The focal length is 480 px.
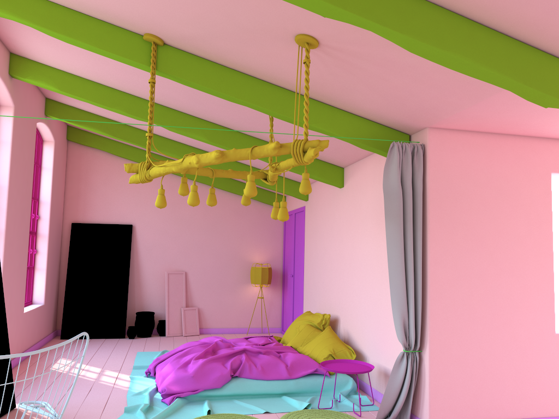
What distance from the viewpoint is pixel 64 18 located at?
4.38 m

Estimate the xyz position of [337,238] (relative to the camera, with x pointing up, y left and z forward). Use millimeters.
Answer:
(-350, -854, 7175)

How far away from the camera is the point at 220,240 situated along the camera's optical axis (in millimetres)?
10216

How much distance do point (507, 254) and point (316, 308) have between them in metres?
3.75

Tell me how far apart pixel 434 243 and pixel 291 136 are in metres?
2.44

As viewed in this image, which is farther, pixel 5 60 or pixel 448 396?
pixel 5 60

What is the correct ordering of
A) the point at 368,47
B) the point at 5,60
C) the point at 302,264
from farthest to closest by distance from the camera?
1. the point at 302,264
2. the point at 5,60
3. the point at 368,47

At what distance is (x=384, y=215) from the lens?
564 centimetres

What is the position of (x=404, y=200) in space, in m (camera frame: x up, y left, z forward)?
(0.14, -1.22, 4.73)

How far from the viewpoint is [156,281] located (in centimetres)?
986

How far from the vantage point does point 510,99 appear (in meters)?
3.88

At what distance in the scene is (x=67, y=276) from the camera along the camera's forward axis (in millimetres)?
9269

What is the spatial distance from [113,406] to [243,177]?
2.82 m

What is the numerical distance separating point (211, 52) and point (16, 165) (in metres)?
3.70

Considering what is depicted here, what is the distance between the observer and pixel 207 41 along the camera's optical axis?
14.0ft

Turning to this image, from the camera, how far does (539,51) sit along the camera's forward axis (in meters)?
3.06

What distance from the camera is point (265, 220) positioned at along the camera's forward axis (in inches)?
412

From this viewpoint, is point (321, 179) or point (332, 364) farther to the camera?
point (321, 179)

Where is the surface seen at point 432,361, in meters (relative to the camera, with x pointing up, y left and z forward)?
(-1.38, -1.44, 4.56)

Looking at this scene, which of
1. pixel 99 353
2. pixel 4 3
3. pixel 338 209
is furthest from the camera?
pixel 99 353

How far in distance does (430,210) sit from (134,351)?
5623mm

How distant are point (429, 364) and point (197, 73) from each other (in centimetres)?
352

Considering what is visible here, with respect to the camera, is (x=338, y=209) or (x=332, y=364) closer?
(x=332, y=364)
